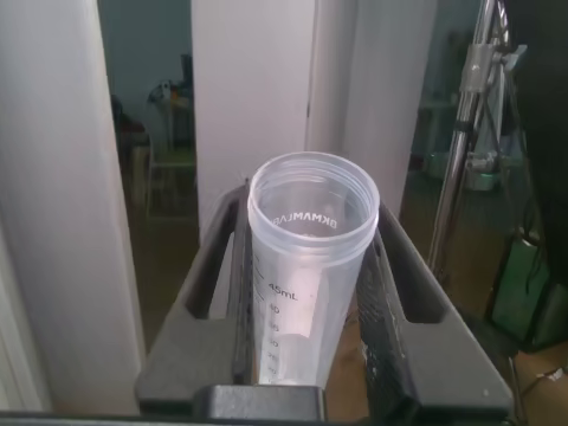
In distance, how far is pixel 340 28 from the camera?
142.6cm

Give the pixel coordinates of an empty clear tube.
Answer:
[302,296]

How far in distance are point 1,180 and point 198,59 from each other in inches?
24.52

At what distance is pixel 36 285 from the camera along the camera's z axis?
3.229 feet

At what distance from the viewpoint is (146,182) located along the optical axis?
2771 millimetres

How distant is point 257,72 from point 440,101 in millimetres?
3097

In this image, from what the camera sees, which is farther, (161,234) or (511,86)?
(161,234)

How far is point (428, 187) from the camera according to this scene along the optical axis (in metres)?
3.558

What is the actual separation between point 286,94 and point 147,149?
1.801 metres

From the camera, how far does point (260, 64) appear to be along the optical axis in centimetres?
121.4

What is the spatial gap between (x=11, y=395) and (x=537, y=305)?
1711mm

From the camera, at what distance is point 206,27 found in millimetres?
1117

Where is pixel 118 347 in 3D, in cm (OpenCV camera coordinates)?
(-45.8, 37.2, 104.0)

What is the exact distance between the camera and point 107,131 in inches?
32.03

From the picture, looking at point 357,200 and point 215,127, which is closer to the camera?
point 357,200

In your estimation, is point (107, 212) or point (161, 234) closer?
point (107, 212)

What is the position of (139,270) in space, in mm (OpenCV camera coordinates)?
(-807, 319, 2102)

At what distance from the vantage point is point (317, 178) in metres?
0.122
